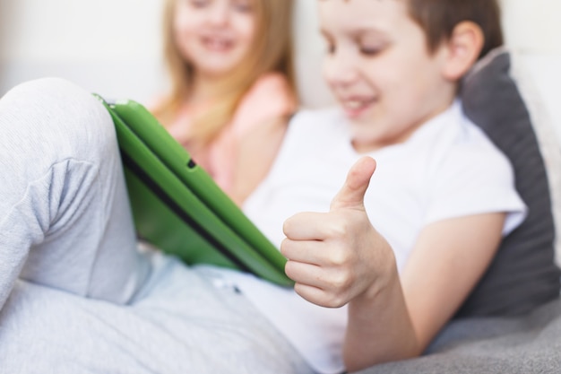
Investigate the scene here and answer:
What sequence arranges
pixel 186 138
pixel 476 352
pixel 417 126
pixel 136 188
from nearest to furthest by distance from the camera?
pixel 476 352
pixel 136 188
pixel 417 126
pixel 186 138

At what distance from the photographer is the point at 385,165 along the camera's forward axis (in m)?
0.78

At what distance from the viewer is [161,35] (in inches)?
52.4

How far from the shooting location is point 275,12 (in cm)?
118

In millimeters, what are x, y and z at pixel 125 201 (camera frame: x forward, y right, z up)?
(635, -169, -16)

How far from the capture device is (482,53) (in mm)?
864

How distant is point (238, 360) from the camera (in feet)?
2.00

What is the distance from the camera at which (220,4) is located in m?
1.18

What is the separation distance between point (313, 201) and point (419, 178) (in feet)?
0.47

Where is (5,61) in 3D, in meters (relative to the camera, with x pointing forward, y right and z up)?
(1.38, -0.65, 0.30)

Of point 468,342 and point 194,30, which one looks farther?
point 194,30

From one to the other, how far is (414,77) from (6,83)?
3.01ft

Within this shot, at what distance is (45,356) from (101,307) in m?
0.09

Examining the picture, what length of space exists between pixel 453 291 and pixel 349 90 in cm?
32

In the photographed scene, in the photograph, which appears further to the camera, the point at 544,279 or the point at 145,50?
the point at 145,50

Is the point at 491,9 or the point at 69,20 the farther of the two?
the point at 69,20

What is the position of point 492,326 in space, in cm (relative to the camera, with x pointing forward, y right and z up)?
(72, 26, -17)

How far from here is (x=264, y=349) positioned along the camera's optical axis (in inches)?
25.3

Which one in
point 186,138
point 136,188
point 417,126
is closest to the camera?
point 136,188

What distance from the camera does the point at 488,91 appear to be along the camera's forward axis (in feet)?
2.61

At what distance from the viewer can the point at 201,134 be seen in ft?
3.79

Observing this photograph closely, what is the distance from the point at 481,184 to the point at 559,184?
0.36 ft

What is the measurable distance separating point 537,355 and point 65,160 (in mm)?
455
